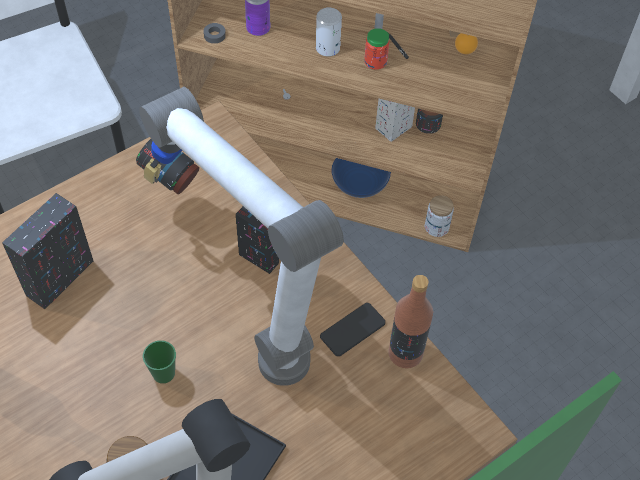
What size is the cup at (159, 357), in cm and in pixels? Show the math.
Physical size ≈ 8.8 cm
Opposite edges: (159, 340), (159, 382)
Size in pixels = 382 - 340 = 42 px
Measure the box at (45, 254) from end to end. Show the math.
Physical size ≈ 17.7 cm
Opposite edges: (19, 279), (81, 222)
Size in pixels = √((81 - 19)² + (279 - 222)²) = 84 px
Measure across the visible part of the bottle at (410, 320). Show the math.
Physical size ≈ 7.4 cm
Opposite edges: (394, 318), (430, 324)
Size in pixels = √((430 - 394)² + (324 - 318)²) = 36 px
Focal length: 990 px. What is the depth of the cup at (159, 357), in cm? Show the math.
Depth = focal length · physical size / size in pixels = 990 · 8.8 / 42 = 207.4 cm
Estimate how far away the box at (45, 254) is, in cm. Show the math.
Depth = focal length · physical size / size in pixels = 990 · 17.7 / 84 = 208.6 cm
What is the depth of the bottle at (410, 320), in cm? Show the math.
Depth = focal length · physical size / size in pixels = 990 · 7.4 / 36 = 203.5 cm
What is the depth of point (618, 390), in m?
2.804
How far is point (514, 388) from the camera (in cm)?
280.1
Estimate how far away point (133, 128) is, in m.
3.288
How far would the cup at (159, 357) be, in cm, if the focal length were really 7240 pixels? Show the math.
Depth = focal length · physical size / size in pixels = 7240 · 8.8 / 42 = 1517.0 cm
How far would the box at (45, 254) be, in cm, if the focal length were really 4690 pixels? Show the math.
Depth = focal length · physical size / size in pixels = 4690 · 17.7 / 84 = 988.2 cm
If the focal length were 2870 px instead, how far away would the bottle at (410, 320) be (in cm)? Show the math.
Depth = focal length · physical size / size in pixels = 2870 · 7.4 / 36 = 589.9 cm
